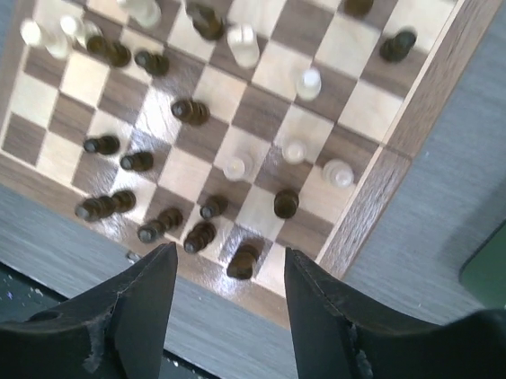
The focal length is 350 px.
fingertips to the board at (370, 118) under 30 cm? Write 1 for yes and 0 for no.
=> 1
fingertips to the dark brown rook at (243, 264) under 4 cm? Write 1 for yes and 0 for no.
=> 0
